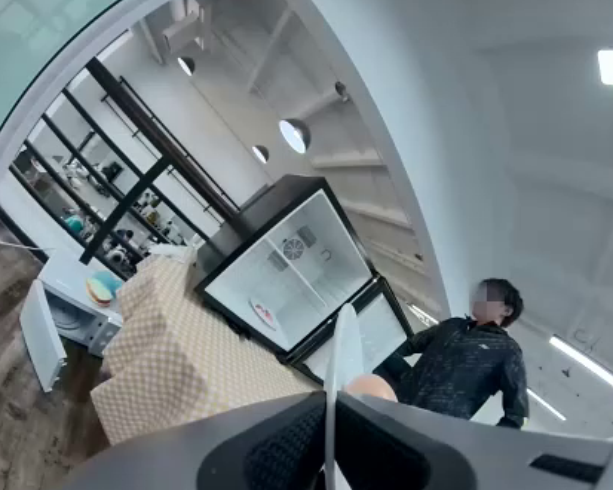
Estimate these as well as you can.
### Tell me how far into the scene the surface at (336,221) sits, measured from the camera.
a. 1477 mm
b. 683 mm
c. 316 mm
b

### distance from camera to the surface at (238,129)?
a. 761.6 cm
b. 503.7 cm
b

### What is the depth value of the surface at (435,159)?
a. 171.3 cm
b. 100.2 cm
a

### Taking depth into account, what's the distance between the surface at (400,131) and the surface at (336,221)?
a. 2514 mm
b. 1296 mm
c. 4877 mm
b

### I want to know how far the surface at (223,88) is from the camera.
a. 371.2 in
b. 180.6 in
b

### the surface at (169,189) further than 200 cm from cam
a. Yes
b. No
a

